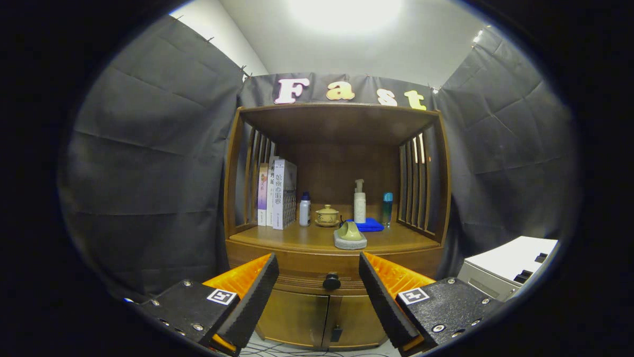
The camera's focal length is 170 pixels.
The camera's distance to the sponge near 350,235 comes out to 36.0 cm.
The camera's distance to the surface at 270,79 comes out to 138.1 cm.
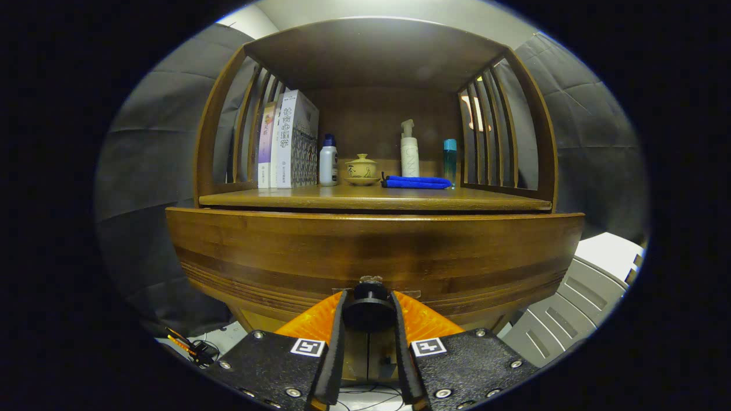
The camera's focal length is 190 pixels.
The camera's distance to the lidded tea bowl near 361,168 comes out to 41.4 cm.
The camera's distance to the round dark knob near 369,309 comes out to 11.3 cm.
